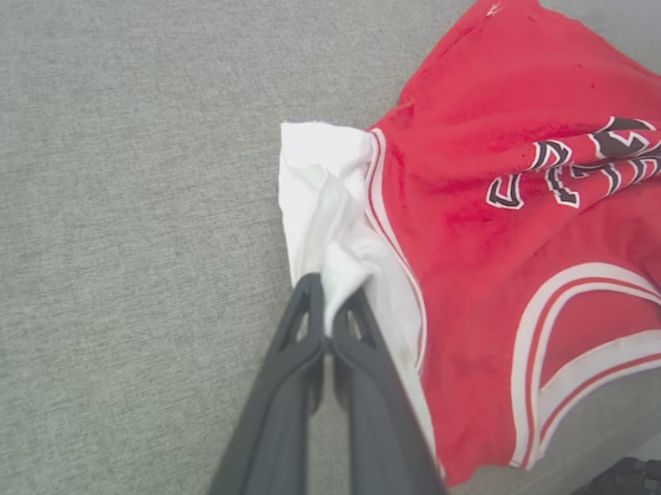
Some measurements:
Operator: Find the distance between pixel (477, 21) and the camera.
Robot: The camera is 12.7 inches from pixel (477, 21).
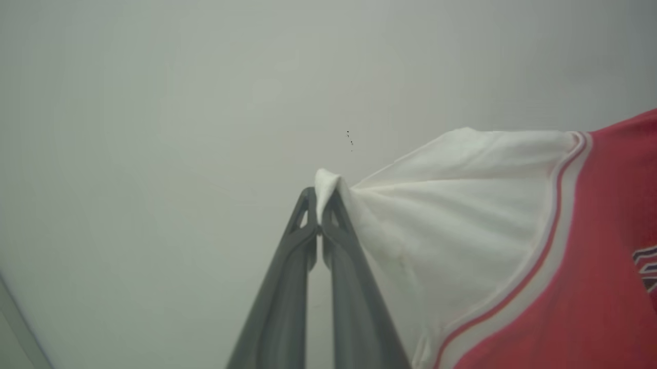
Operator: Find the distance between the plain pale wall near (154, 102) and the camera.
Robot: The camera is 20.8 inches from the plain pale wall near (154, 102).
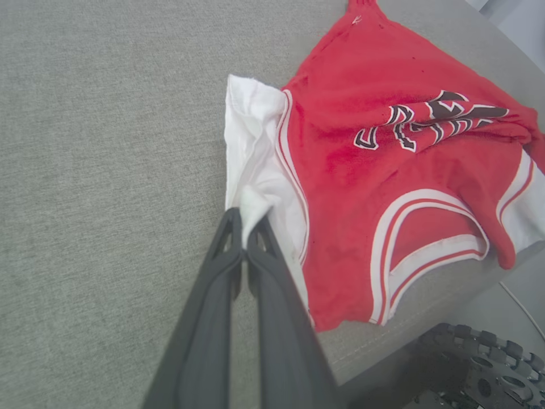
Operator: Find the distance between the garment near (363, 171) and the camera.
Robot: The camera is 9.3 inches from the garment near (363, 171).
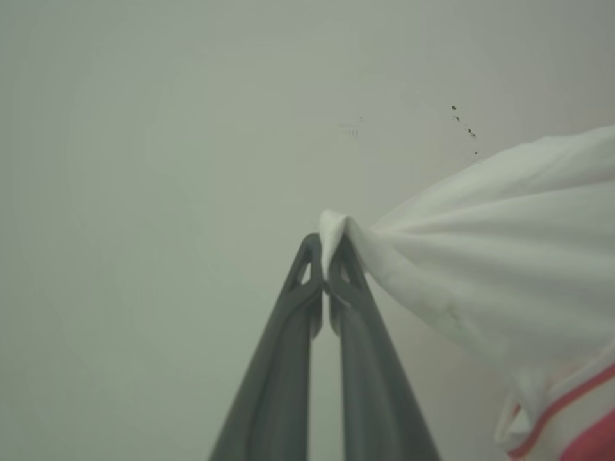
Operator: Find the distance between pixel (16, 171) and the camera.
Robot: The camera is 15.9 inches from pixel (16, 171).
